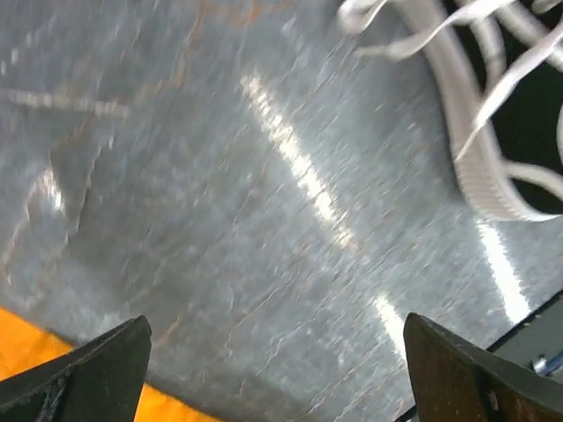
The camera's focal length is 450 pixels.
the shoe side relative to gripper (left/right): right
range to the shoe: 20.3 cm
